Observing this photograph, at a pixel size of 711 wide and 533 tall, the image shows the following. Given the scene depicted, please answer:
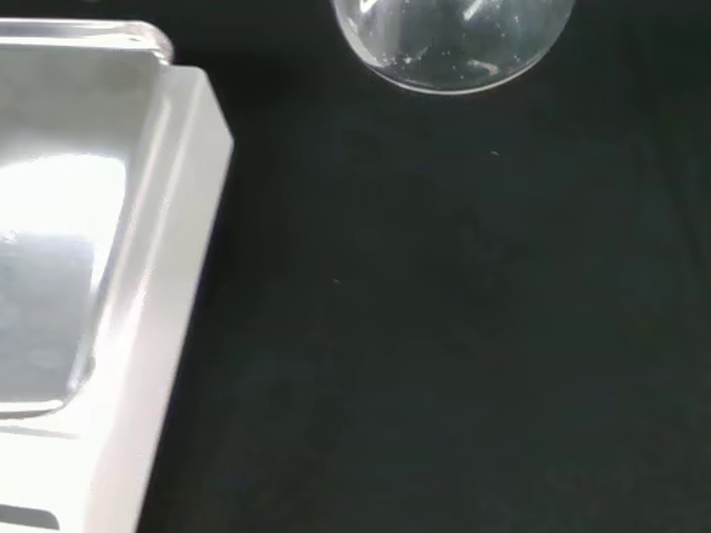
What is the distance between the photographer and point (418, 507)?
31.9cm

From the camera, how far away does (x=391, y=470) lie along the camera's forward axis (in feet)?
1.068

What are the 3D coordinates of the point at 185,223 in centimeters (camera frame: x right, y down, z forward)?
(-6.6, -1.7, 33.7)

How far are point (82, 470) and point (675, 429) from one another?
0.209 metres

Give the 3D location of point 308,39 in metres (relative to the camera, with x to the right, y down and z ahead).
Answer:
(-0.023, -0.111, 0.426)

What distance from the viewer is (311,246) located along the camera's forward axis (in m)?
0.373

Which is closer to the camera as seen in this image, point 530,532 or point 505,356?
point 530,532

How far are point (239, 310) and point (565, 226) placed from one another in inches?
5.54

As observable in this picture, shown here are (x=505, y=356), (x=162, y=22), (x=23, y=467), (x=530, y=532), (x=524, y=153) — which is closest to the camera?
(x=23, y=467)

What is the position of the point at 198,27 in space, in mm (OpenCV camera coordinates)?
(-78, -119, 435)

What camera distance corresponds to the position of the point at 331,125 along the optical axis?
402mm

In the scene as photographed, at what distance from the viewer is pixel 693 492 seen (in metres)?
0.314

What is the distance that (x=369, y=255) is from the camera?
0.369 meters

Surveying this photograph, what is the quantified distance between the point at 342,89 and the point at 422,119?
0.137 ft

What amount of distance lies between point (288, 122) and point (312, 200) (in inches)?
1.78

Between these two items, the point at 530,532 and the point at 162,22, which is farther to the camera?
the point at 162,22

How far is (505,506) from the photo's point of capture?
317 mm

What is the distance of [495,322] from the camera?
35.0 centimetres

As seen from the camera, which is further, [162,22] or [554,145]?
[162,22]

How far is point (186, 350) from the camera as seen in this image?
0.355 meters

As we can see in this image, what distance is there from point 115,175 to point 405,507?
160 millimetres

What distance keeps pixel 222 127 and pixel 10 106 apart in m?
0.086

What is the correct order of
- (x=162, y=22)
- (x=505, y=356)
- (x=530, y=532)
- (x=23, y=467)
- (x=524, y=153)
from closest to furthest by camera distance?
(x=23, y=467), (x=530, y=532), (x=505, y=356), (x=524, y=153), (x=162, y=22)
